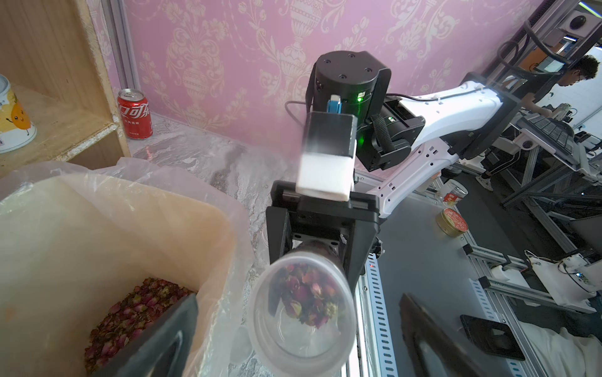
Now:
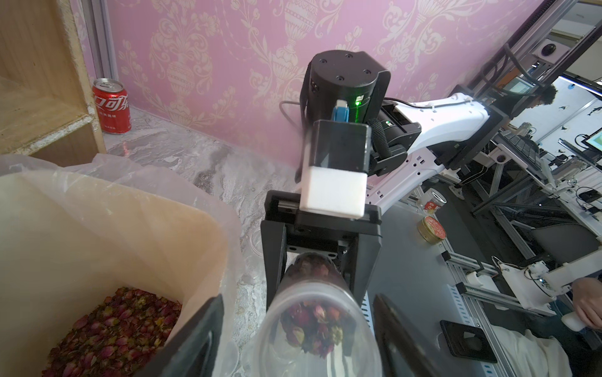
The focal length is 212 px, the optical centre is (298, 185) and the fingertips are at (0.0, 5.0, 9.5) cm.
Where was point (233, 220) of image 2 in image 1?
[240, 213]
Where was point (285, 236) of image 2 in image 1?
[288, 221]
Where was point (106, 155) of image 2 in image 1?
[128, 159]
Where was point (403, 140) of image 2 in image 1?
[406, 134]
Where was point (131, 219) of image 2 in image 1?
[151, 214]
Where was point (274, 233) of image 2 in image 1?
[276, 219]
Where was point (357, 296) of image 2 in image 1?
[351, 276]
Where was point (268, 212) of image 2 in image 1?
[274, 201]
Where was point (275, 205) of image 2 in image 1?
[280, 194]
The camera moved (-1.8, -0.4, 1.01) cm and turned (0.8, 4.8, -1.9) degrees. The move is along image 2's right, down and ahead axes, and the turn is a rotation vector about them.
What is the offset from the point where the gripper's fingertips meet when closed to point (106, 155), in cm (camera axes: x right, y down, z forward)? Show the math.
In image 1: (128, 159)
Lens distortion: small
Without the rotation = (128, 159) rotated by (-0.8, -4.8, 1.9) degrees = (98, 154)
Shift in x = 98 − 106 = -8 px, too small to triangulate
Estimated depth ≈ 22.3 cm
Right of the camera ≈ -20.3 cm
Down from the camera ≈ -2.9 cm
From the fingertips = (right, down, depth) − fingertips = (-20.3, -2.9, 22.3) − (0.0, 5.0, 9.5) = (-20.3, -7.9, 12.8) cm
Between the fingers? no
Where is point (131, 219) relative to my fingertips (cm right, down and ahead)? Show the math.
In image 1: (151, 214)
Lens distortion: small
Without the rotation = (151, 214) rotated by (-0.8, -4.8, 1.9) degrees = (122, 214)
Shift in x = 122 − 131 = -9 px, too small to triangulate
Estimated depth ≈ 21.5 cm
Right of the camera ≈ -17.0 cm
Down from the camera ≈ 3.3 cm
From the fingertips = (right, down, depth) − fingertips = (-17.0, 3.3, 21.5) − (0.0, 5.0, 9.5) = (-17.0, -1.7, 12.0) cm
Between the fingers? no
